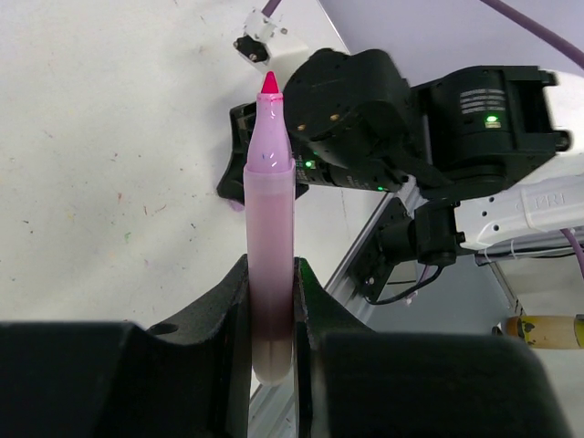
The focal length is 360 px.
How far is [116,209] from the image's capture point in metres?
0.34

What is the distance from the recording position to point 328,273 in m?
0.50

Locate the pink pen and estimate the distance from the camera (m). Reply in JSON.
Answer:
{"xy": [270, 237], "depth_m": 0.103}

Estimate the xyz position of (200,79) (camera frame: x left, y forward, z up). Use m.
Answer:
(0.110, 0.431, 0.171)

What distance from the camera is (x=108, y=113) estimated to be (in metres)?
0.35

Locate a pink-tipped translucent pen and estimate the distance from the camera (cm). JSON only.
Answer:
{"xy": [268, 183], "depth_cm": 9.6}

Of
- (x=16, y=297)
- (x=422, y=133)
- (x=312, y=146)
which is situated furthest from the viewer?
(x=16, y=297)

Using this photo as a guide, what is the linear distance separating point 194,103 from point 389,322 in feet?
1.41

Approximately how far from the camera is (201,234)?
38.9 cm

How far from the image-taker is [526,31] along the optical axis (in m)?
0.55

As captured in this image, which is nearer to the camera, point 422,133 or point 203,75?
point 422,133

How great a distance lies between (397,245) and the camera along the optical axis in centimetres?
54.7

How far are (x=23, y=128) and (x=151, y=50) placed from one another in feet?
0.53

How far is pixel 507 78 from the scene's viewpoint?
0.23m

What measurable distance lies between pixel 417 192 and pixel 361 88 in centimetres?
55.0

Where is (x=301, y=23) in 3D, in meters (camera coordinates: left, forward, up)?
(-0.018, 0.583, 0.326)

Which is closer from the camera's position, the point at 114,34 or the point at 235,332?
the point at 235,332

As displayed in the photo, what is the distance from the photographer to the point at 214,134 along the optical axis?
42.8cm

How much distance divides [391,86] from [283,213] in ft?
0.45
